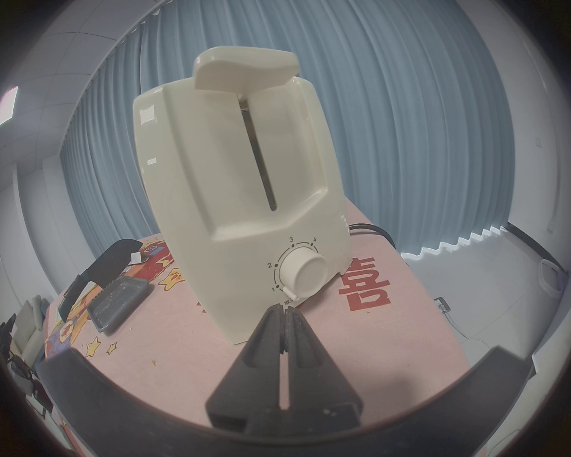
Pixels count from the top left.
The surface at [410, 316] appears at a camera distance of 3.1 inches.
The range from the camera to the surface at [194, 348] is 3.7 inches.
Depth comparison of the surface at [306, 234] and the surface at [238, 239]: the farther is the surface at [306, 234].
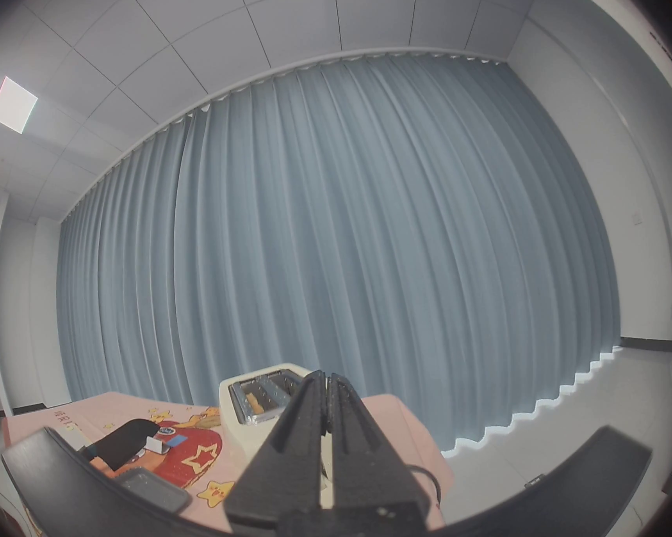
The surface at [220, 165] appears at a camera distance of 45.5 inches.
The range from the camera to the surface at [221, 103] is 50.6 inches.
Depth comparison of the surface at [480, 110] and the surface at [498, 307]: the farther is the surface at [480, 110].
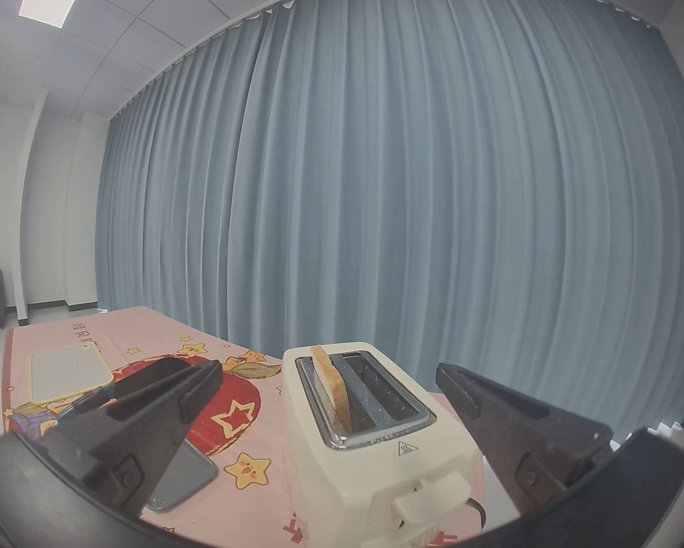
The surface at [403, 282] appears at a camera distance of 36.9 inches.
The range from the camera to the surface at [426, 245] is 34.1 inches.
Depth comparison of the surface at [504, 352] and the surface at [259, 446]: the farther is the surface at [504, 352].
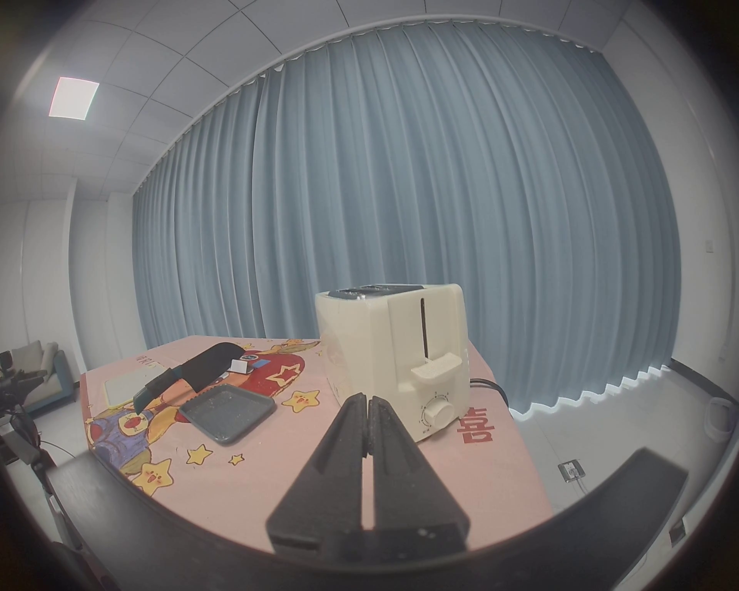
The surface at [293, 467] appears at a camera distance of 6.3 inches.
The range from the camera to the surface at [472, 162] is 33.3 inches.
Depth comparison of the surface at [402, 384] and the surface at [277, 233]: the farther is the surface at [277, 233].
